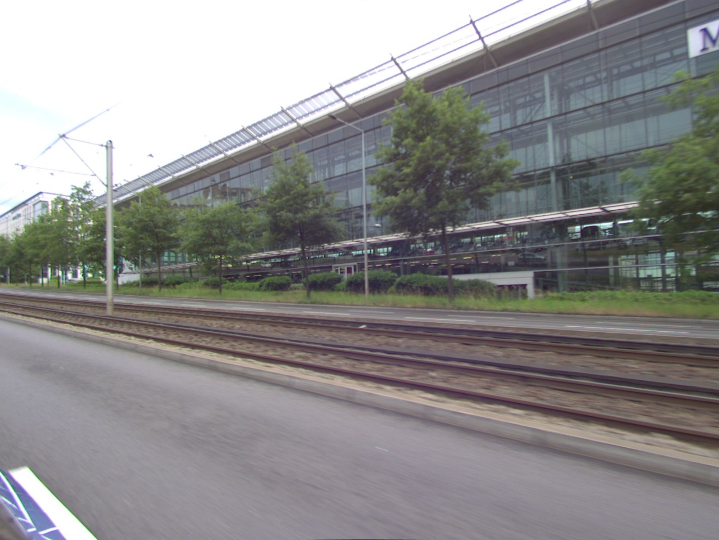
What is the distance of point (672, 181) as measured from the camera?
57.2 ft

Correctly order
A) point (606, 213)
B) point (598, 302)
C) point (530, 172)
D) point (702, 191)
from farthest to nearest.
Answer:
point (530, 172) → point (606, 213) → point (598, 302) → point (702, 191)

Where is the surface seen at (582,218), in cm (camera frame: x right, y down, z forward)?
(1629, -363, 3243)

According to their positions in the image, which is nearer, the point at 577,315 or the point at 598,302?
the point at 577,315

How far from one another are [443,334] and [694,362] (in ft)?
18.1

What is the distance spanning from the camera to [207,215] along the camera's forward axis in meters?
38.3

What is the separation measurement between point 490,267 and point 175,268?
52.1m

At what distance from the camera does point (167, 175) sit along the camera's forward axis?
6943cm

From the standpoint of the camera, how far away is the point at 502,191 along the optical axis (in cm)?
2265

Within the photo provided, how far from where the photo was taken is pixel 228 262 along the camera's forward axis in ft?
125

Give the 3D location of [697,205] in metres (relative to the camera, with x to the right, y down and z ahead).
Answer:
(13.64, -2.52, 17.83)

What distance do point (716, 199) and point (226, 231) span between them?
36.2 m

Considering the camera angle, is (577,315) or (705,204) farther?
(577,315)

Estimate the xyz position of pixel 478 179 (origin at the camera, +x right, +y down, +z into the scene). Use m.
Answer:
(6.59, -4.84, 24.60)

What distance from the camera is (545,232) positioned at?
51.7 meters

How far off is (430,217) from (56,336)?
18.1 meters

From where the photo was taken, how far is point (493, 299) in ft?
79.3

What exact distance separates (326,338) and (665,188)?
14.4 metres

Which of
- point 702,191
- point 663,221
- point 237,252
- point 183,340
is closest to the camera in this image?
point 183,340

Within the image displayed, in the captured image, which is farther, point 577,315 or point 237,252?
point 237,252

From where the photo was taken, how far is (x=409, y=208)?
23.0 m

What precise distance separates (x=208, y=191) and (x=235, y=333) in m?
60.0

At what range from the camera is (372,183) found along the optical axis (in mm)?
25871
